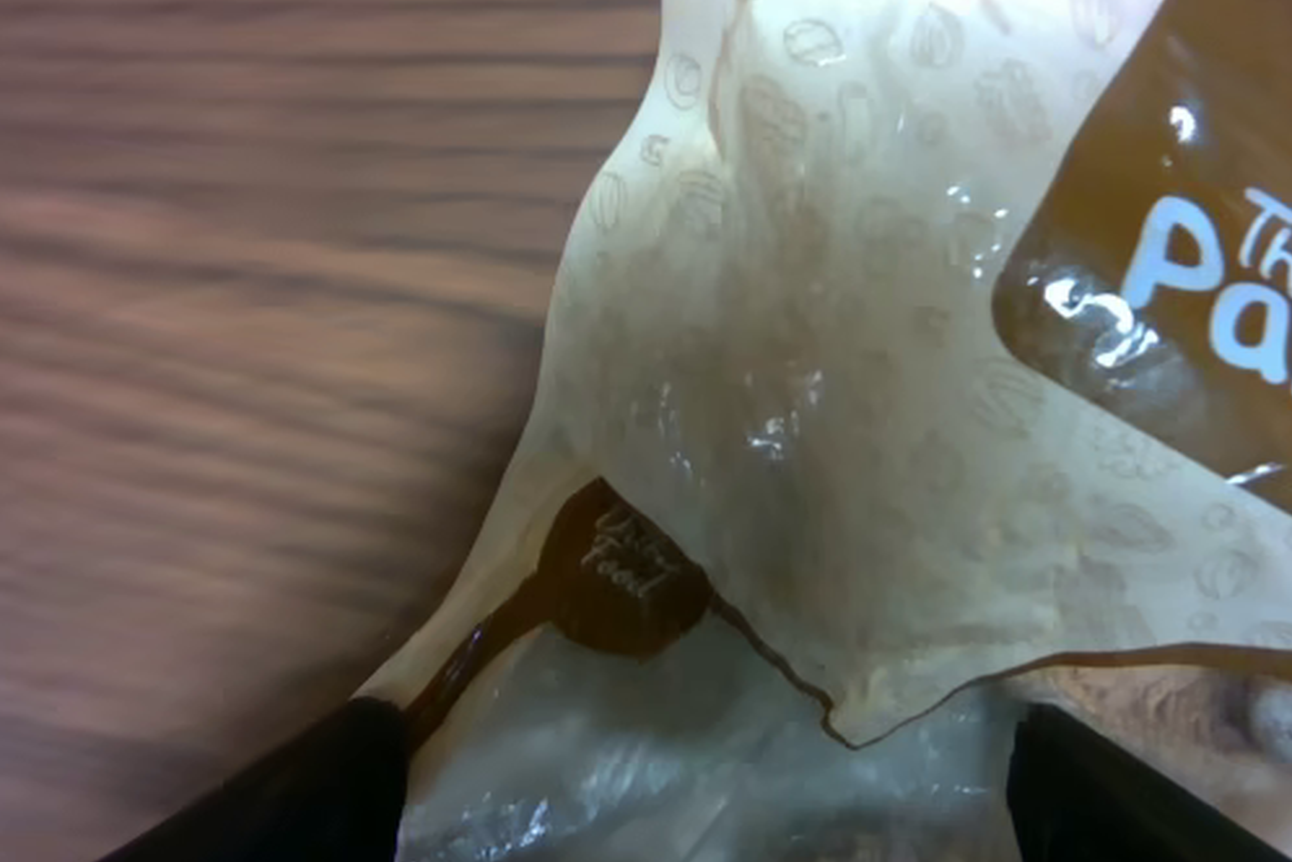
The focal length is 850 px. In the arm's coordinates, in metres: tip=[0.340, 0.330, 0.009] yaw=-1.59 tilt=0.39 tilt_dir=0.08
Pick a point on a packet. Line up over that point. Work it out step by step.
Packet: pixel (1046, 315)
Where the gripper would land: (714, 725)
Gap right in the image ≈ 0.039 m
Gap up in the image ≈ 0.050 m
Image right, in the arm's axes = (cos(yaw), sin(yaw)) = (cos(-1.59), sin(-1.59)) = (-0.019, -1.000)
Image up, in the arm's axes = (-sin(yaw), cos(yaw)) = (1.000, -0.019)
Move = gap right × image right + gap up × image up = 0.039 × (-0.019, -1.000) + 0.050 × (1.000, -0.019) = (0.049, -0.040) m
Goal = tip + move = (0.340, 0.330) + (0.049, -0.040) = (0.389, 0.290) m
Distance to move = √(0.049² + (-0.040)²) = 0.063 m
Lined up already (within 0.02 m)? 0.063 ≥ 0.02, so no
